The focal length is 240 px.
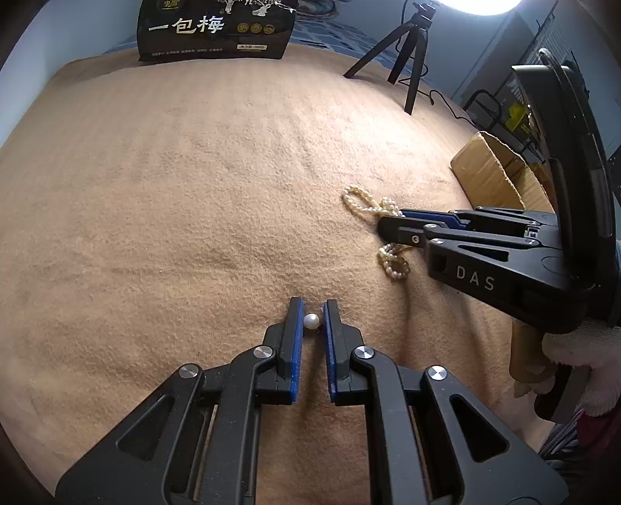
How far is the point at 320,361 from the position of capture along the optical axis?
0.111m

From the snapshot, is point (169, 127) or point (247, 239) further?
point (169, 127)

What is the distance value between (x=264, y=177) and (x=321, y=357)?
11.9 centimetres

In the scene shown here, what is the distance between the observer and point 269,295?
0.120m

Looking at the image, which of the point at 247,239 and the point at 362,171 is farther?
the point at 362,171

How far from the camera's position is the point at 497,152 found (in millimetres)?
235

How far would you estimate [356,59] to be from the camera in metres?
0.396

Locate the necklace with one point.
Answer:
[365, 206]

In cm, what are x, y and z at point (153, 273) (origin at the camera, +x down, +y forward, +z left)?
(1.5, 10.6, 8.4)

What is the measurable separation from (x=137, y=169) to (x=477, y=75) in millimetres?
2424

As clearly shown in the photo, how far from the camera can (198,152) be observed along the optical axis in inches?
6.02

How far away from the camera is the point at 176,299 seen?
0.104 metres

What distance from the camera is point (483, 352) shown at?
13.9cm

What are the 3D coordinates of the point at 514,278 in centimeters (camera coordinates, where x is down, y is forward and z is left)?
(1.2, 6.2, -7.3)

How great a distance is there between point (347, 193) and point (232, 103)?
0.145 metres

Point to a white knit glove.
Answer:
(596, 349)

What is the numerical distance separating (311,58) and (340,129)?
24.2 cm

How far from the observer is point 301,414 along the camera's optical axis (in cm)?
9.5

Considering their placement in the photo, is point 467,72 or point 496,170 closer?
point 496,170
